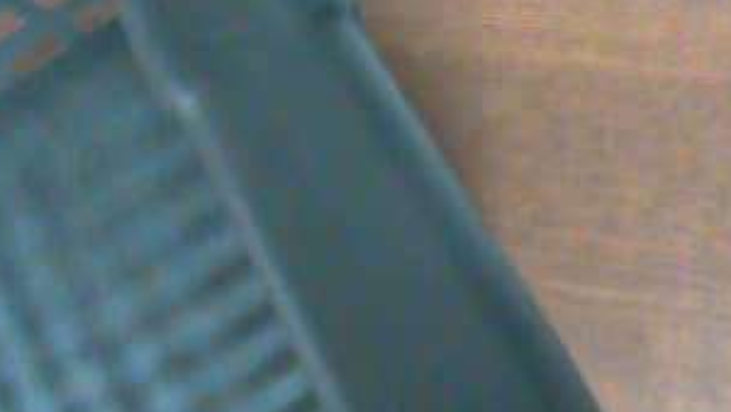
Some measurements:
What's the depth of pixel (556, 140) in this frame, in cm? Answer in a sentence. Pixel (556, 140) sits about 33.0 cm away.
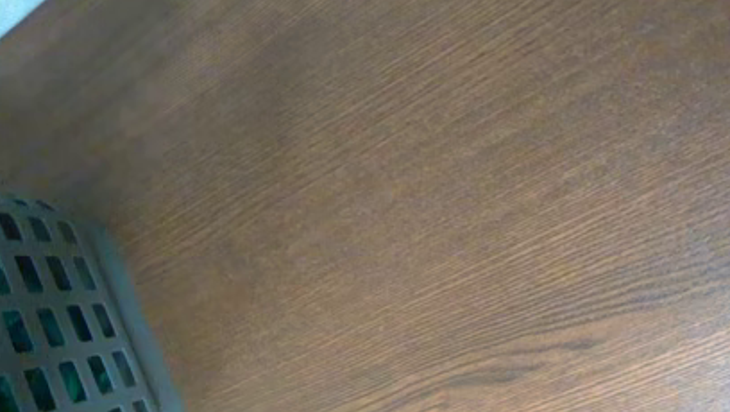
What's the depth of pixel (537, 310) in this frame, in cm? Answer in a sentence. Pixel (537, 310) sits about 34.4 cm away.
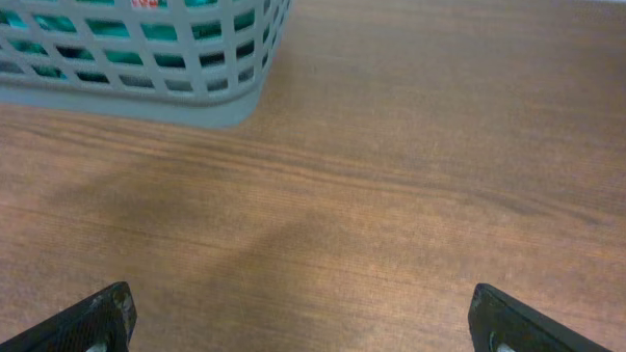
What's the depth of pixel (108, 169) in this frame, in cm? Answer in a sentence. Pixel (108, 169) sits about 26.7 cm away.
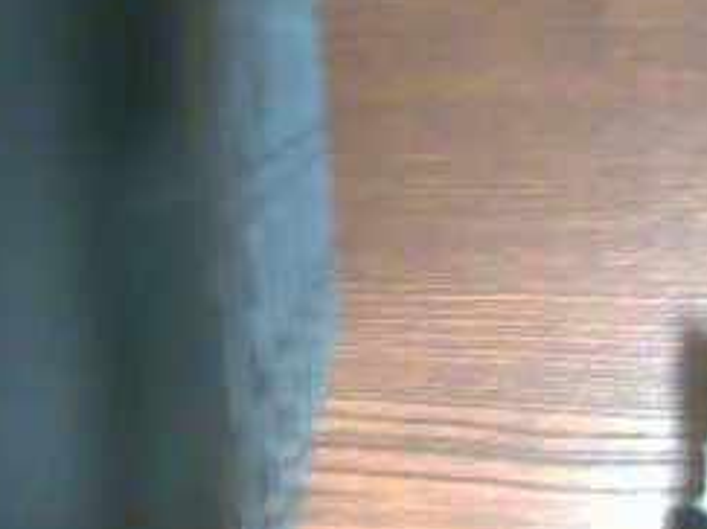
What's the depth of pixel (592, 501) in this frame, in cm? Answer in a sentence. Pixel (592, 501) sits about 32.6 cm away.
